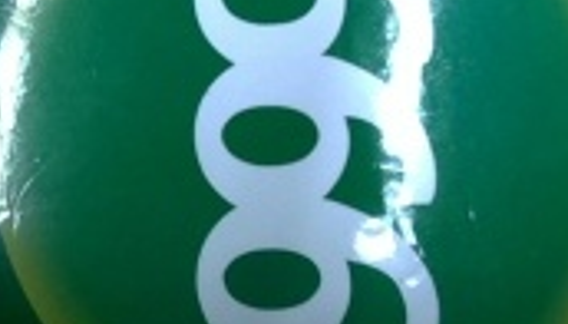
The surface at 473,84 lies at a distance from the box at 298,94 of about 0.7 in.
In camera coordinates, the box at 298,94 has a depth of 2.7 in.
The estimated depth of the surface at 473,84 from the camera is 2.7 in.
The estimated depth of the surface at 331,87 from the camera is 2.7 in.
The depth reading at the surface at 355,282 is 2.8 in.
